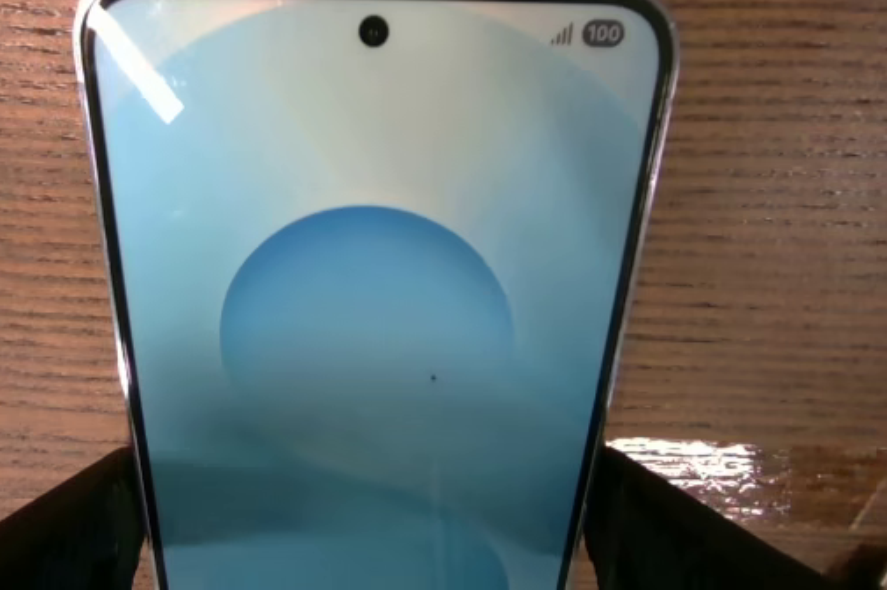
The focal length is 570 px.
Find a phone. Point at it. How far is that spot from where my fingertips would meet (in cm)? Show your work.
Where the fingertips would meet: at (366, 477), depth ≈ 9.5 cm
Phone: at (376, 143), depth ≈ 7.3 cm
Forward = object depth - fingertip depth = 7.3 - 9.5 = -2.2 cm
Right of the fingertips ≈ 0.2 cm
Down from the fingertips ≈ -5.1 cm
Distance = √(forward² + right² + down²) = √((-2.2)² + 0.2² + (-5.1)²) = 5.6 cm
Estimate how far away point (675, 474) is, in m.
0.098
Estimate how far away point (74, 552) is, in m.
0.072
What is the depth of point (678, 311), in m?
0.088
